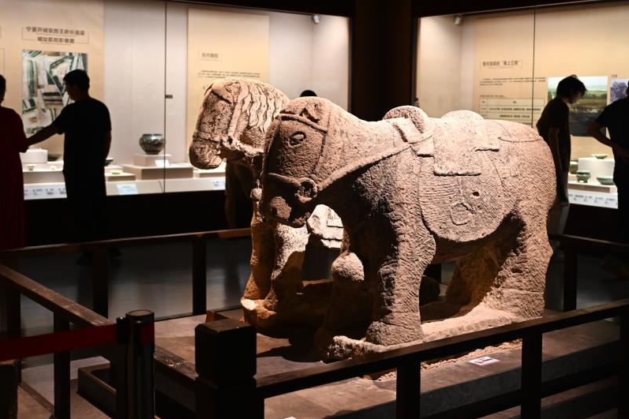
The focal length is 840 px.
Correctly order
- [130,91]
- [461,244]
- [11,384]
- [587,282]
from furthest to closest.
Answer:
1. [130,91]
2. [587,282]
3. [461,244]
4. [11,384]

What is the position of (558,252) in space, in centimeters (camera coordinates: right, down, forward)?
(228, 41, 783)

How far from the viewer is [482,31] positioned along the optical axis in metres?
8.40

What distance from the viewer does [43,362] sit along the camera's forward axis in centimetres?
467

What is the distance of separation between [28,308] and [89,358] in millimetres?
1229

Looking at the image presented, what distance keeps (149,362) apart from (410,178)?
1.47 m

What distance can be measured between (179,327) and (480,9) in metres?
5.27

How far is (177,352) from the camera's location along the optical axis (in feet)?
12.7

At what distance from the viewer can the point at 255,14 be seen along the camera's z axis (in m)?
8.64

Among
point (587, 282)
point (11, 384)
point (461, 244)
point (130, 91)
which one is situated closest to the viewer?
point (11, 384)

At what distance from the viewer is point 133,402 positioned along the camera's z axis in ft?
7.49

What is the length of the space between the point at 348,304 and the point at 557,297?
2954 mm

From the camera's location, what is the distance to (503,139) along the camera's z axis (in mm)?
3841

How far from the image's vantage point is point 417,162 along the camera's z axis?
11.3 feet

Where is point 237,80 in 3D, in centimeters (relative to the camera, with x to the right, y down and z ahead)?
(-38, -65, 424)

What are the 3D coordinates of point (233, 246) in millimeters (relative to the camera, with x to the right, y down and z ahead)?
(-805, 367, 8399)

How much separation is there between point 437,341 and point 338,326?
3.88 feet

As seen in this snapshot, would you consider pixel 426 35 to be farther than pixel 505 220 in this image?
Yes

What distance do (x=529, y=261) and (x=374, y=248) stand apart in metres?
0.88

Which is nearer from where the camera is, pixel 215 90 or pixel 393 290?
pixel 393 290

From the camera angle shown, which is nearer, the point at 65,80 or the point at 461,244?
the point at 461,244

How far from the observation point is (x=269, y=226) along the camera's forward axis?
4.19 metres

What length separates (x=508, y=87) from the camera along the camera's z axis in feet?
27.0
